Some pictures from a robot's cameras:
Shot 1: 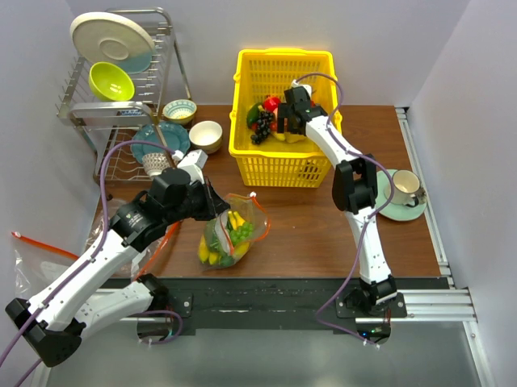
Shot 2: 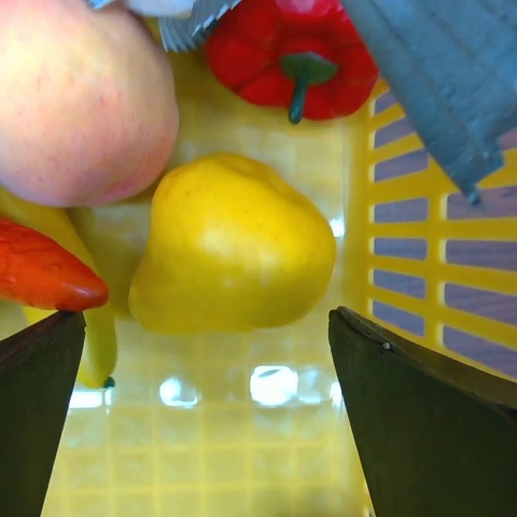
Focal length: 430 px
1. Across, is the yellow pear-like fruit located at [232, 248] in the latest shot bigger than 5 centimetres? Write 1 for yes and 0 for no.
1
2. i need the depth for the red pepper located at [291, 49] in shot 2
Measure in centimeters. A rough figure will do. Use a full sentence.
The red pepper located at [291, 49] in shot 2 lies at roughly 15 centimetres from the camera.
